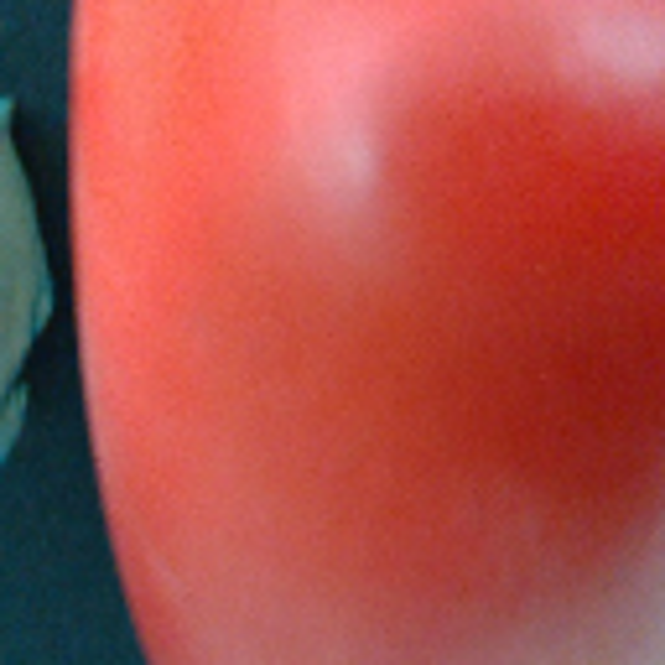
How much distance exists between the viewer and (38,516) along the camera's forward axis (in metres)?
0.11

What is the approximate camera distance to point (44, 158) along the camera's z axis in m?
0.08

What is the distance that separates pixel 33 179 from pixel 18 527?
0.05 m

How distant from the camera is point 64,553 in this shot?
0.358 feet

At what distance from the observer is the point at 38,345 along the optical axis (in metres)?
0.09

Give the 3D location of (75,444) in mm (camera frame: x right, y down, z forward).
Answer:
(-40, 12, 100)

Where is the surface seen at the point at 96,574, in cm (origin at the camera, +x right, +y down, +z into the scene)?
(-4.1, 3.1, 11.1)

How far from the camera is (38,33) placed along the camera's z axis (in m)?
0.08

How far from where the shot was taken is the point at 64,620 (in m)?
0.12

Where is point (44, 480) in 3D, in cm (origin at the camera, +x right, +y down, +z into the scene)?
(-4.6, 1.7, 10.3)

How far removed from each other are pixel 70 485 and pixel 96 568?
0.01 metres

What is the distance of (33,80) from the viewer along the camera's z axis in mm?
78

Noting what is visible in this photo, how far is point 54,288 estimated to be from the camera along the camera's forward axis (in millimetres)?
89

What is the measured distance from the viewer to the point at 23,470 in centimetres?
10.2
